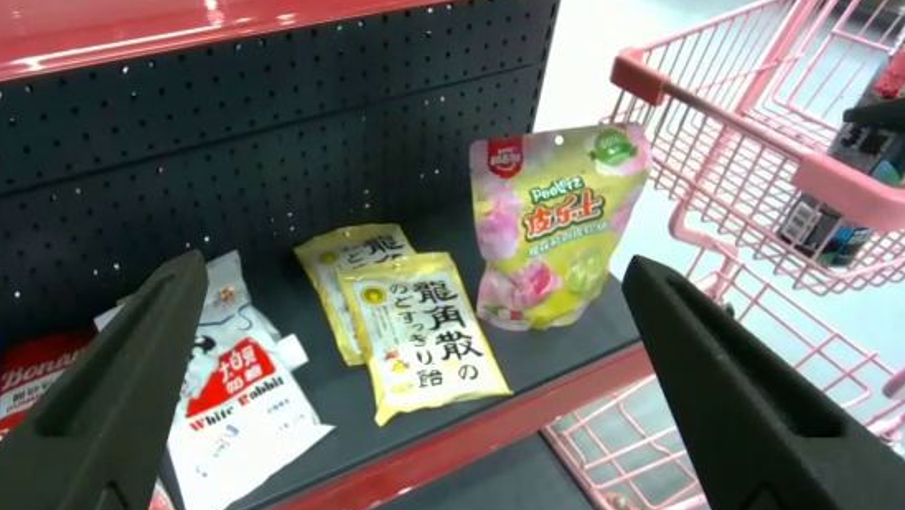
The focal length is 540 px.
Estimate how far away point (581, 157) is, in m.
0.491
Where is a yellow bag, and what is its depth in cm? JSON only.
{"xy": [424, 345], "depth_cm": 53.0}
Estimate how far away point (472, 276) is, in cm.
62.1
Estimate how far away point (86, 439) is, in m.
0.078
